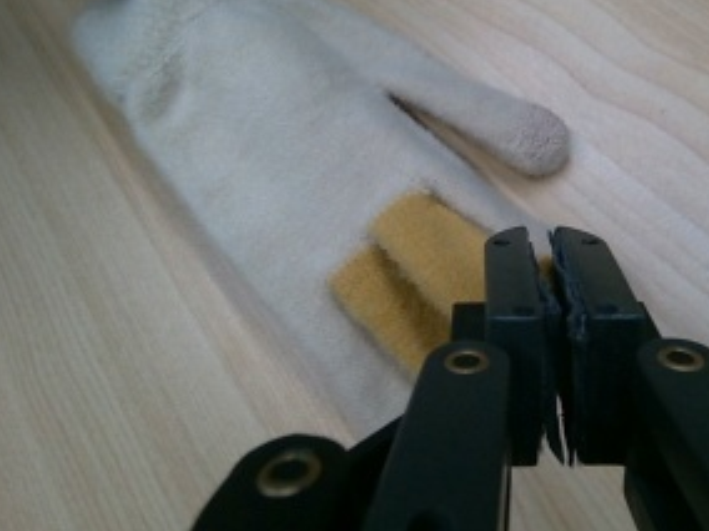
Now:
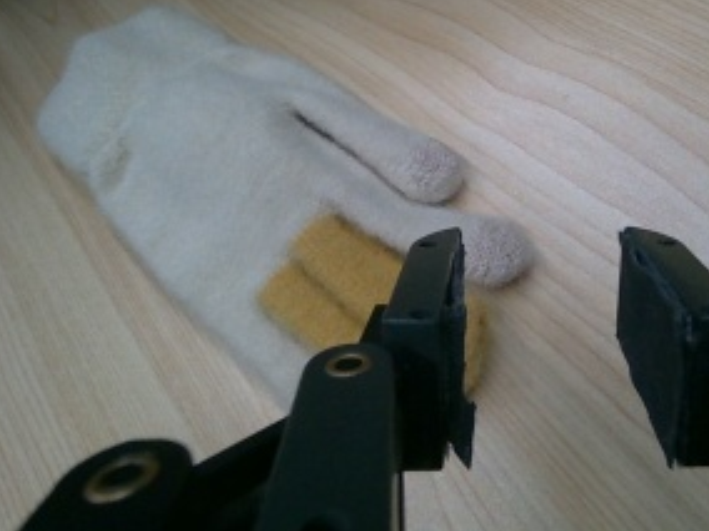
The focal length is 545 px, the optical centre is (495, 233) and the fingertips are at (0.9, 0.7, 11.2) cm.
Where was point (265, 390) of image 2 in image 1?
[339, 392]
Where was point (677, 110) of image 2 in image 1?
out of view
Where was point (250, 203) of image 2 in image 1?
[336, 174]
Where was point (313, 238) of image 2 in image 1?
[399, 219]
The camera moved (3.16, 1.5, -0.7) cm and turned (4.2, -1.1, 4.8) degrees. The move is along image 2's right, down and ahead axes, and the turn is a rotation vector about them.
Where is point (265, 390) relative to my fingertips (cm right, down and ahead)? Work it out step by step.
In image 1: (339, 392)
Lens distortion: small
Without the rotation = (339, 392) rotated by (-4.2, 1.1, -4.8) degrees = (362, 448)
Disparity in x = 362 - 265 = 97 px
Pixels from centre = 362 - 495 = -133 px
Depth = (focal length * move right - pixels from centre * move ahead) / disparity = (545 * 3.16 - (-133) * (-0.7)) / 97 = (1722.2 - 93.1) / 97 = 1629.1 / 97 = 16.8 cm
Right of the camera = (x - centre x) * depth / focal length = (265 - 495) * 16.8 / 545 = -7.1 cm
Down from the camera = (y - centre y) * depth / focal length = (390 - 233) * 16.8 / 545 = 4.8 cm
Offset = (right, down, depth) - fingertips = (-7.1, 4.8, 16.8) - (0.9, 0.7, 11.2) = (-8.0, 4.1, 5.6) cm
Is that point where the fingertips would close? no
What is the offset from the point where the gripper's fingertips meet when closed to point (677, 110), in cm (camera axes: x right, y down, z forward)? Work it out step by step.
In image 1: out of view, so can't triangulate
Estimated depth ≈ 17.5 cm
Right of the camera = (x - centre x) * depth / focal length = (677 - 495) * 17.5 / 545 = 5.8 cm
Down from the camera = (y - centre y) * depth / focal length = (110 - 233) * 17.5 / 545 = -3.9 cm
Offset = (right, down, depth) - fingertips = (5.8, -3.9, 17.5) - (0.9, 0.7, 11.2) = (4.9, -4.6, 6.3) cm
Is that point where the fingertips would close? no
